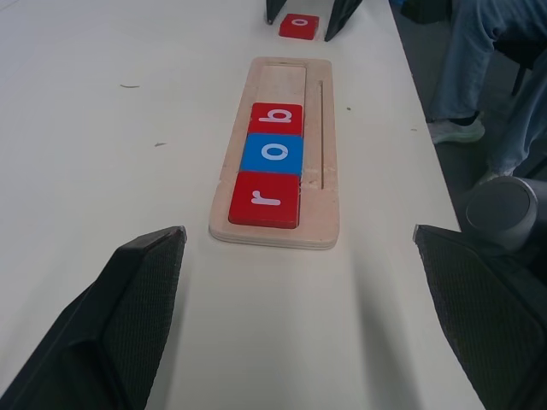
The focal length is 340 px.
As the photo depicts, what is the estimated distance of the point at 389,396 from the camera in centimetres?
12.2

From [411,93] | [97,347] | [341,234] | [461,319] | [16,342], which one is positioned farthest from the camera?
[411,93]

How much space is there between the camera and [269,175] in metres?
0.175

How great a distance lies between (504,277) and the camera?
0.223ft

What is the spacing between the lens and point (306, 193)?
174 millimetres

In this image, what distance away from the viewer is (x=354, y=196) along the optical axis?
0.604 ft

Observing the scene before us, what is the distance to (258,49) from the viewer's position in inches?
11.27

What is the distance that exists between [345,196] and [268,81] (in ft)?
0.370

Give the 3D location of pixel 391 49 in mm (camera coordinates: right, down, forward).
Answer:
(105, -140, 302)

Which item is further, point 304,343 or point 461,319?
point 304,343

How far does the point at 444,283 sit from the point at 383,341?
5.8 centimetres

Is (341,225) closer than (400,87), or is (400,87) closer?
(341,225)

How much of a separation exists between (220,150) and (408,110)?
0.137 m

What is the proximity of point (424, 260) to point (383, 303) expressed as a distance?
5.1 cm

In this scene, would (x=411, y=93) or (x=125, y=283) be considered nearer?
(x=125, y=283)

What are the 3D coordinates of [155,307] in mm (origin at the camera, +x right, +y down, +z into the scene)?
(-27, 23, 78)

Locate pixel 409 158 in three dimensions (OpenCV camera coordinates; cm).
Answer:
(8.3, -2.9, 20.7)

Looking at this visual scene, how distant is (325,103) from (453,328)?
177mm

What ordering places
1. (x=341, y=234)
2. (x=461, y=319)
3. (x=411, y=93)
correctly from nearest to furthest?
(x=461, y=319) → (x=341, y=234) → (x=411, y=93)

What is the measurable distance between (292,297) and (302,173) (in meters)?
0.068

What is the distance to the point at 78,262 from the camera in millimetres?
149

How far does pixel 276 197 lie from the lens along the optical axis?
165mm

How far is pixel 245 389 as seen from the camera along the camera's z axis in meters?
0.122
